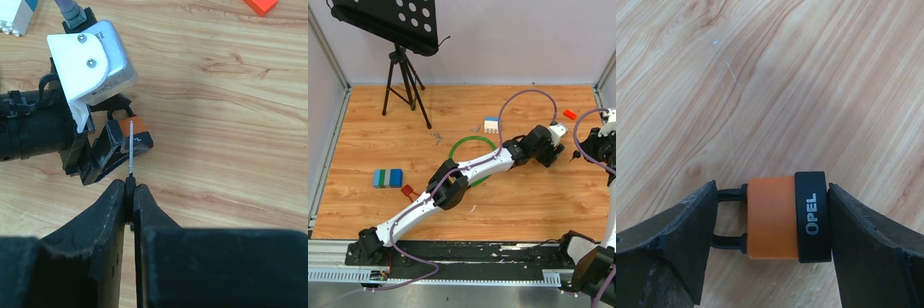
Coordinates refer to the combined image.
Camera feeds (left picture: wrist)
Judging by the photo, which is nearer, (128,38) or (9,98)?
(9,98)

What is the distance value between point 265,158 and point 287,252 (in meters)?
0.332

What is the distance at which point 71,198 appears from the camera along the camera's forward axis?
0.350 metres

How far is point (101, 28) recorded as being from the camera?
0.177 meters

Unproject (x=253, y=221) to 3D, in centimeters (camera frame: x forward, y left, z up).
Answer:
(33.3, -11.5, -7.8)

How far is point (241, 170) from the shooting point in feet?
1.127

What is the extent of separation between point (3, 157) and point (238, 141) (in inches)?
10.17

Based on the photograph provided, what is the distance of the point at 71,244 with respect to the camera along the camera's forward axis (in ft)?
0.234

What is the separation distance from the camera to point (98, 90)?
0.188 metres

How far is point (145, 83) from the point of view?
1.213 feet

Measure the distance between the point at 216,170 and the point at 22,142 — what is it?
0.221 meters

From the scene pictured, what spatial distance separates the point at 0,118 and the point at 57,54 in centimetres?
7.2

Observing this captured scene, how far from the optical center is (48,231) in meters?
0.345

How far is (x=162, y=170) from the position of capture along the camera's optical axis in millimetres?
349

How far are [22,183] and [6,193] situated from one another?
0.083ft

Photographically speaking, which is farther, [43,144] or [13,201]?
[13,201]

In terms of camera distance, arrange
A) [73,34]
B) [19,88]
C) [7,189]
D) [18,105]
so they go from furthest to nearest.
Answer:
[19,88], [7,189], [18,105], [73,34]

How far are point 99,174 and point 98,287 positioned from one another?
223 millimetres

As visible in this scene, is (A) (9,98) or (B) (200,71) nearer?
(A) (9,98)

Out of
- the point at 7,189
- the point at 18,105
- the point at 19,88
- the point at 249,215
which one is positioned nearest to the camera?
the point at 18,105

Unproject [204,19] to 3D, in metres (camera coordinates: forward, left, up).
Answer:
(0.380, -0.066, 0.180)

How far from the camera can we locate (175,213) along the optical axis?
0.339 metres

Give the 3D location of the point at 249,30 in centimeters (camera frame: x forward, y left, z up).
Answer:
(37.3, -12.5, 16.2)
